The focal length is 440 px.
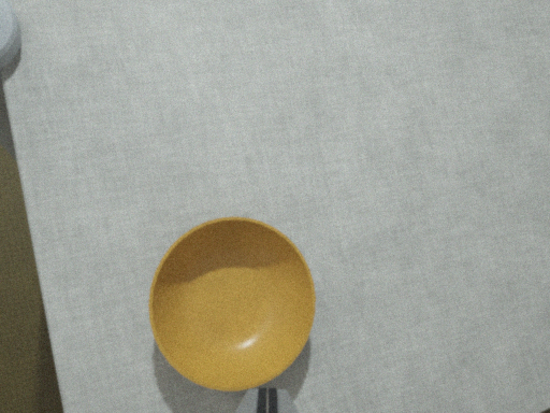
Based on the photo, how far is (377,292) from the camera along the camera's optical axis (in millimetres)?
494

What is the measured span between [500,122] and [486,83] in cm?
5.5

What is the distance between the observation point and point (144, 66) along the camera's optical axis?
0.46m

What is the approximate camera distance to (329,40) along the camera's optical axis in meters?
0.53

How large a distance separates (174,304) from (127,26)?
28.8cm

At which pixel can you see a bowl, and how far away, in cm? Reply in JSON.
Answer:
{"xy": [232, 303], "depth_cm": 44.0}

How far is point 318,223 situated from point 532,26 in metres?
0.46

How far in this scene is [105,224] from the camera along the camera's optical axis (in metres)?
0.42

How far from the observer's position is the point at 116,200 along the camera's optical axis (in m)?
0.43

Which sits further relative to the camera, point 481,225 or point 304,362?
point 481,225

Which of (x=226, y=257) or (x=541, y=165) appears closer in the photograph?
(x=226, y=257)

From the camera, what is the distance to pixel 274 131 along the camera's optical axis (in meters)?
0.49

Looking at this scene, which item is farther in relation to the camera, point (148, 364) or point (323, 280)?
point (323, 280)

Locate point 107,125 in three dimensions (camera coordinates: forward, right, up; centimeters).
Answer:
(43.7, -16.4, 8.0)

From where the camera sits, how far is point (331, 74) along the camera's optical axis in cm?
52.5

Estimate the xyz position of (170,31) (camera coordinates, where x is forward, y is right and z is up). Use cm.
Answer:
(47.4, -11.2, 18.6)

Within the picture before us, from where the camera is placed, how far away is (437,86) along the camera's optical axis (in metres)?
0.57

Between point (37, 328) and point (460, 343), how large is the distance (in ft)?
2.93
